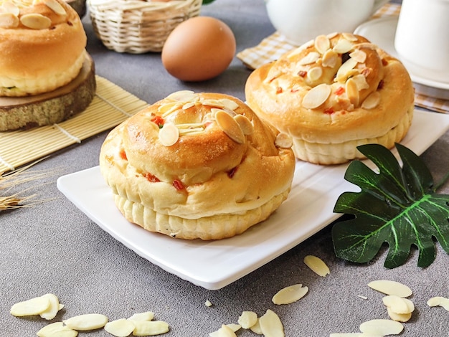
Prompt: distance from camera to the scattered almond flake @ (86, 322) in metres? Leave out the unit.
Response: 0.430

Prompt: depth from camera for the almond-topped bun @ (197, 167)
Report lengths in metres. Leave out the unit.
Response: 0.447

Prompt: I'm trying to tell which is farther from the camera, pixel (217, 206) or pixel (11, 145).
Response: pixel (11, 145)

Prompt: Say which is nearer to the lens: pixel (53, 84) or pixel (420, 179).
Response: pixel (420, 179)

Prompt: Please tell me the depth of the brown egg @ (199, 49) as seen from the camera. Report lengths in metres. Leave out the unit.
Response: 0.647

